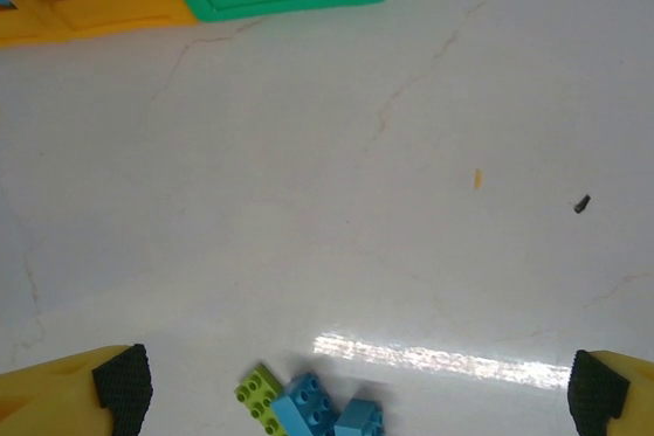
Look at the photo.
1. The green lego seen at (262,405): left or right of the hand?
left
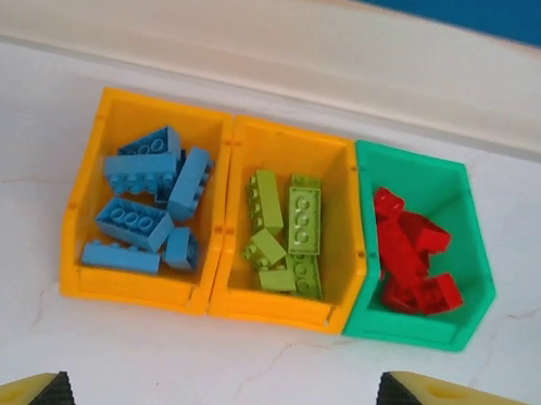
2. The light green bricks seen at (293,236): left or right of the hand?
right
